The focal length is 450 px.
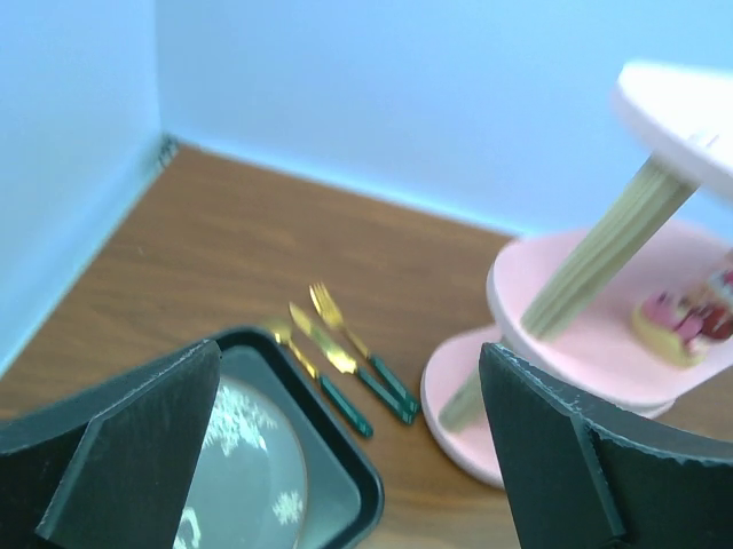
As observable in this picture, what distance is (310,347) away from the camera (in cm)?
50.4

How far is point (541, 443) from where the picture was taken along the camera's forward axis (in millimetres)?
98

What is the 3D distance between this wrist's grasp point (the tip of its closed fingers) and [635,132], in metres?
0.210

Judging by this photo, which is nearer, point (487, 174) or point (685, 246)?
point (685, 246)

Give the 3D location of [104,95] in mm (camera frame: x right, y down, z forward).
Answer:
(-323, -220, 530)

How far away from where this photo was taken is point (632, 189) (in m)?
0.255

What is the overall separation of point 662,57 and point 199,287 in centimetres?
66.5

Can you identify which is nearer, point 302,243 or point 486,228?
point 302,243

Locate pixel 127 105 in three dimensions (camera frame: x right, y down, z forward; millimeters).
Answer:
(-328, -230, 588)

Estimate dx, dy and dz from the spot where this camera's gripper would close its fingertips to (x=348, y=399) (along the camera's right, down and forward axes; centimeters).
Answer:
(-1.9, 10.4, 32.5)

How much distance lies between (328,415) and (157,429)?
0.340m

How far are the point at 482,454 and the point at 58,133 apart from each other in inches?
21.57

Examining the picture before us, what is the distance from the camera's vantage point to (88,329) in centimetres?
44.7

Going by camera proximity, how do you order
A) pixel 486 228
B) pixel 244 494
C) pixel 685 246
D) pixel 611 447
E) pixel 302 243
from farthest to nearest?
pixel 486 228, pixel 302 243, pixel 685 246, pixel 244 494, pixel 611 447

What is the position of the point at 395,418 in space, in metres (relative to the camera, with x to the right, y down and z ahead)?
(0.023, 0.148, 0.473)

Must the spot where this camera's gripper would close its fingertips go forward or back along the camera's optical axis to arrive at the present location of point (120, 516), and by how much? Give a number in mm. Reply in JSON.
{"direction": "back", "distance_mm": 60}

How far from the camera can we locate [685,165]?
222 mm

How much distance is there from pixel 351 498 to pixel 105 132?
1.702 ft

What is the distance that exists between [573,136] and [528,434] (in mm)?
675

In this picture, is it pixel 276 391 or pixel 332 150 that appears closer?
pixel 276 391

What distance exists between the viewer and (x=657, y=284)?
434 mm

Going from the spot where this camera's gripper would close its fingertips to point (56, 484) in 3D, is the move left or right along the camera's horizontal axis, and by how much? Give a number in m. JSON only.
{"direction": "left", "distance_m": 0.042}

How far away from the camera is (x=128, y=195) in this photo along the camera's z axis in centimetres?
60.8

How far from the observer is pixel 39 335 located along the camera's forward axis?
429 mm

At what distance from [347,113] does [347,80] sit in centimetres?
4.9

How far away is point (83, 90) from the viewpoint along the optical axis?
0.485 m

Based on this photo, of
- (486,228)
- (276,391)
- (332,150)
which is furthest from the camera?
(486,228)
